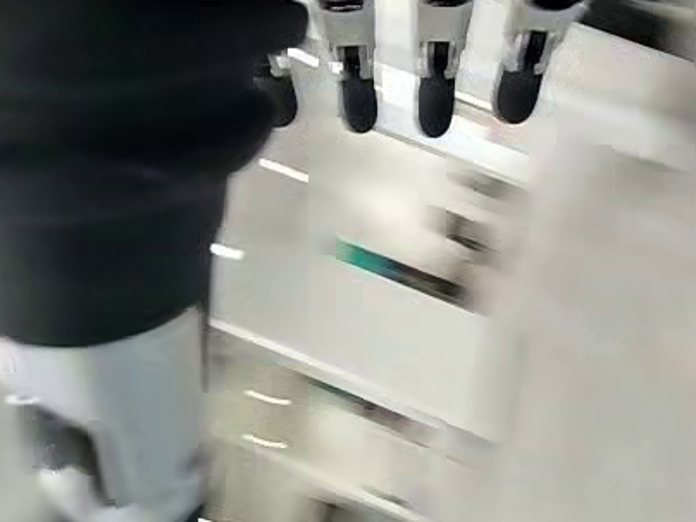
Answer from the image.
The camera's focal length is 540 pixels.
<question>Relative to the camera, is the spot at (21, 267) nearer than the spot at (183, 376)?</question>
<answer>Yep</answer>
<question>how far is it the spot at (105, 295) to the spot at (21, 267)
No need to be exact. Tell me briefly.</question>
<answer>Around 0.01 metres, point to point.</answer>
<question>Does the spot at (105, 295) sit beyond the 0.03 metres mark from the camera?</question>
<answer>Yep</answer>
<question>Estimate how far from the lens the spot at (38, 395) is. No need to be exact. Tell me briefly.</question>
<answer>0.08 metres or so.</answer>
<question>Is it more than 0.03 metres from the camera to the spot at (186, 145)?</question>
<answer>Yep</answer>
<question>How far away from the viewer does the spot at (136, 310) sit? No need to be exact. Tell me briefly.</question>
<answer>Approximately 0.08 metres.</answer>
<question>How far would I have to move to get from the spot at (38, 395) to the spot at (136, 310) in a straight line? No need to be exact. Tell me briefly.</question>
<answer>It comes to 0.02 metres.</answer>
